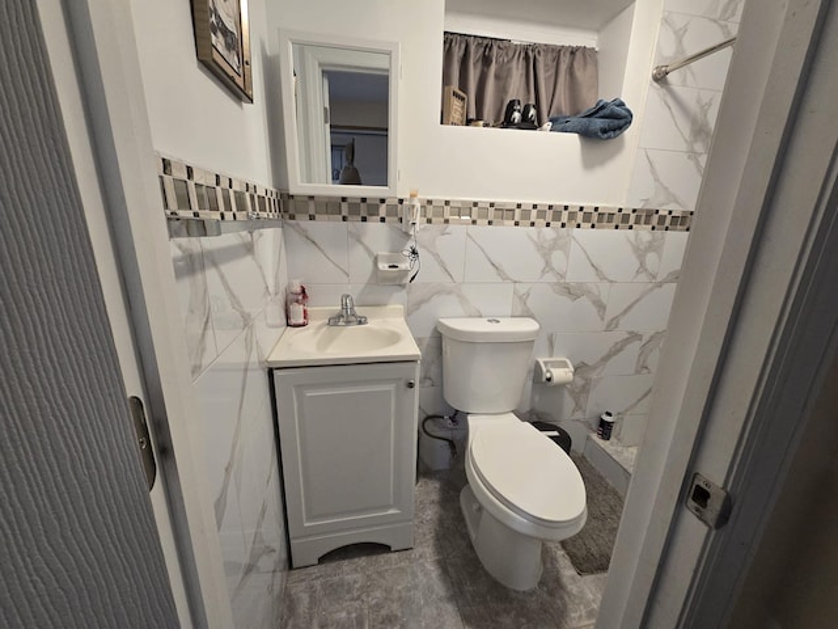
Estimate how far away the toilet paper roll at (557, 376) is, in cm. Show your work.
Opposite edges: (544, 377), (574, 377)
Real size ≈ 14.6 cm
Size in pixels = 574 − 544 = 30 px
Focal length ≈ 340 px
Depth = focal length × real size / size in pixels = 340 × 14.6 / 30 = 165.5 cm
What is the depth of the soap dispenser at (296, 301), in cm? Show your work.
Opposite edges: (296, 280), (296, 327)
Real size ≈ 20.2 cm
Size in pixels = 327 − 280 = 47 px
Depth = focal length × real size / size in pixels = 340 × 20.2 / 47 = 146.1 cm
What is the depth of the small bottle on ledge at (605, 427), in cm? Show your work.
Opposite edges: (608, 411), (603, 440)
Real size ≈ 16.5 cm
Size in pixels = √((608 − 603)² + (440 − 411)²) = 29 px
Depth = focal length × real size / size in pixels = 340 × 16.5 / 29 = 193.4 cm
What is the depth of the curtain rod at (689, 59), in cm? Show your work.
Opposite edges: (651, 78), (735, 36)
Real size ≈ 38.1 cm
Size in pixels = √((735 − 651)² + (78 − 36)²) = 94 px
Depth = focal length × real size / size in pixels = 340 × 38.1 / 94 = 137.8 cm
